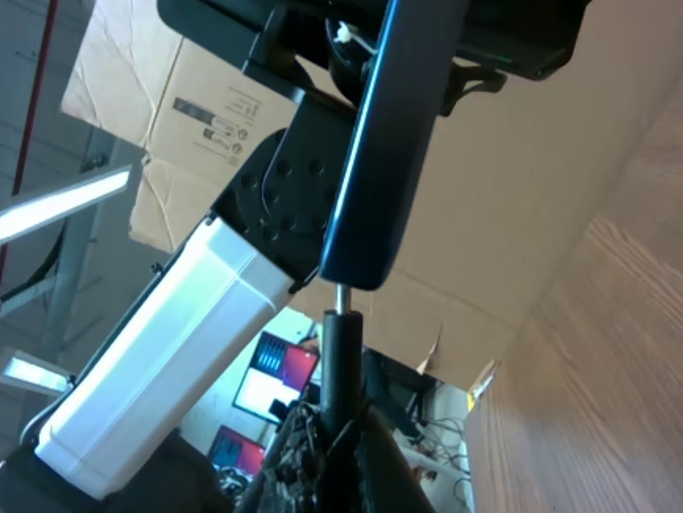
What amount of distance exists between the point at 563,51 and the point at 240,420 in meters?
3.982

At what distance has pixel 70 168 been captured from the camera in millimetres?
4009

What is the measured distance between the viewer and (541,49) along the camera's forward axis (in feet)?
0.439

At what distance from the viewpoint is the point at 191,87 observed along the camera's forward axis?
813mm

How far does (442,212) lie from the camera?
82.0 centimetres

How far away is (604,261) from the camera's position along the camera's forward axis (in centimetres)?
69.4

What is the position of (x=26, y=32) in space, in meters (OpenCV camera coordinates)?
(-2.117, -1.506, 3.414)

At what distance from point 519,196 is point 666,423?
420mm

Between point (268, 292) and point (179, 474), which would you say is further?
point (179, 474)

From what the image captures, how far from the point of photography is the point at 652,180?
66.7 cm

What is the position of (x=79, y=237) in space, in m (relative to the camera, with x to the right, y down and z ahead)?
(-2.134, -0.157, 4.194)

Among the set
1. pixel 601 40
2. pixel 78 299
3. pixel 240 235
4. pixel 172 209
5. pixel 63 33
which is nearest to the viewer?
pixel 240 235

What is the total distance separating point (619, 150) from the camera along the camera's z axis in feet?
2.470

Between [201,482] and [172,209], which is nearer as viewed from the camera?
[201,482]

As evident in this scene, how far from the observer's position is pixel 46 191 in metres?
3.059

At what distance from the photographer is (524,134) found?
0.763 m

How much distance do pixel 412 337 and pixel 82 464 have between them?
67.8 cm

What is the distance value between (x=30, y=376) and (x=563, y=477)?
355.0 cm

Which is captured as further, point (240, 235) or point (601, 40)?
point (601, 40)

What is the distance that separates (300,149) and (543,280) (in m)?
0.715

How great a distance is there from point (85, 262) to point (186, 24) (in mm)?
4744

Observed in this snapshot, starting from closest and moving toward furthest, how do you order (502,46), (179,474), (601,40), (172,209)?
(502,46)
(179,474)
(601,40)
(172,209)

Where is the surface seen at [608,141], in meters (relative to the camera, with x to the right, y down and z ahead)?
(0.399, -0.172, 0.751)
